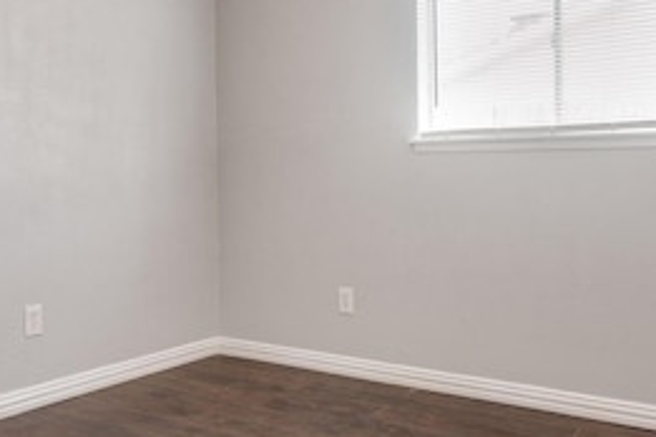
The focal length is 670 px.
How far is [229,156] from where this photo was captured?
377cm

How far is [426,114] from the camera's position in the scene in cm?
314

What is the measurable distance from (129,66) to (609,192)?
90.3 inches

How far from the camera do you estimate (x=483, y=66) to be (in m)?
2.99

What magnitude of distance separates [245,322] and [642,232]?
83.2 inches

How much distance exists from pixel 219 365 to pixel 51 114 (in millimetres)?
1500

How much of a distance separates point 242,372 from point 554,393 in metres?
1.50

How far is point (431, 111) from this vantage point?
3.14m

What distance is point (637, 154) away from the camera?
2.58m

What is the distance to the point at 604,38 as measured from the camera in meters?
2.66

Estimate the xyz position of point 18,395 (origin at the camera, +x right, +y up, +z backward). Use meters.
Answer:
(-1.28, -0.73, -2.87)

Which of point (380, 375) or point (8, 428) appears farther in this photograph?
point (380, 375)

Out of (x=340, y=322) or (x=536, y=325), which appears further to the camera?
(x=340, y=322)

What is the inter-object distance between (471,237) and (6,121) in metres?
2.04

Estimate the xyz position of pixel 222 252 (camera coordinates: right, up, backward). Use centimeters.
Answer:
(-59, -18, -382)

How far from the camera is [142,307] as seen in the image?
3427 mm

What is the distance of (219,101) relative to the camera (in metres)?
3.79

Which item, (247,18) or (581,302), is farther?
(247,18)

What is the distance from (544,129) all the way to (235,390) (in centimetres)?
180

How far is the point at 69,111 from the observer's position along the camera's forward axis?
306 centimetres

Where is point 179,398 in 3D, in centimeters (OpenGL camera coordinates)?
(-65, -79, -302)
